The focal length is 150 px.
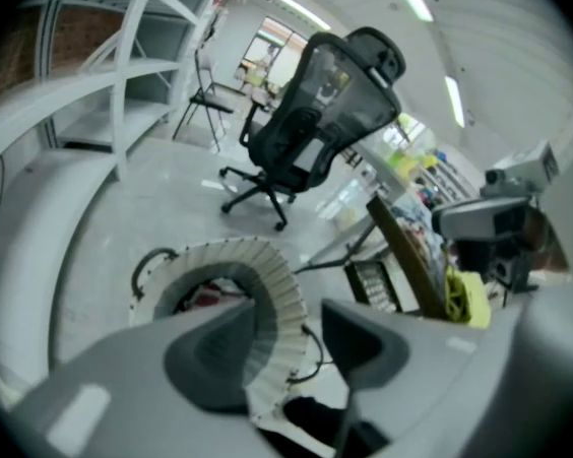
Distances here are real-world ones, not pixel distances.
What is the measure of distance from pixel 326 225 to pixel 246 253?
1142mm

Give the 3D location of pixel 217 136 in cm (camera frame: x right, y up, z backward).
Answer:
(-75.0, 101.1, -143.4)

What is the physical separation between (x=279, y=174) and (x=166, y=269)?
23.88 inches

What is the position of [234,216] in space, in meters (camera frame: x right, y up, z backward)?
(-0.332, 0.077, -0.938)

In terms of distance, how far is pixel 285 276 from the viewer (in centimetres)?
41.4

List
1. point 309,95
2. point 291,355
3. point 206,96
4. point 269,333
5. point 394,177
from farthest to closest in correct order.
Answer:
point 206,96, point 394,177, point 309,95, point 269,333, point 291,355

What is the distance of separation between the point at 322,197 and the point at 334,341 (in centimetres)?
184.6

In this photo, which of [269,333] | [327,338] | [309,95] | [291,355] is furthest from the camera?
[309,95]

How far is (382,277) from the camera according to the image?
80.2cm

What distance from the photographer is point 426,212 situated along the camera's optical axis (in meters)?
0.41

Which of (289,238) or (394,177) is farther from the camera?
(289,238)

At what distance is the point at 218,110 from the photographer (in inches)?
39.28

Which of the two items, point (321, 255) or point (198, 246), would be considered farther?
point (321, 255)

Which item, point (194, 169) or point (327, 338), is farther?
point (194, 169)

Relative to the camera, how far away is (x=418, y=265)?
0.35 m

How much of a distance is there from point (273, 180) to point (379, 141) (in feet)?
2.15

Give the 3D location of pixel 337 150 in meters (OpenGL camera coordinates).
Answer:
(0.280, 0.425, -0.755)

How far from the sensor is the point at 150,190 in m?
0.70

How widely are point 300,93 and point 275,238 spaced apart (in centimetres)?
81.2

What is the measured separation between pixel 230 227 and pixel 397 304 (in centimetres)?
108.1

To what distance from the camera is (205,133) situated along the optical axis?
53.10 inches

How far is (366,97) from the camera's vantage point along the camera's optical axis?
46.0 cm

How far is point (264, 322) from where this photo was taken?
44.4 cm
